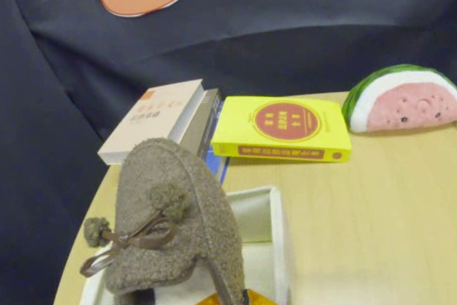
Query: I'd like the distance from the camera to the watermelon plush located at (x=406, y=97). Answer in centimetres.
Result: 44.8
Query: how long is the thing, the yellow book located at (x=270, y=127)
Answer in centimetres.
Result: 26.1
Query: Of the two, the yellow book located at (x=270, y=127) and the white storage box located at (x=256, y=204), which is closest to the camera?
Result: white storage box
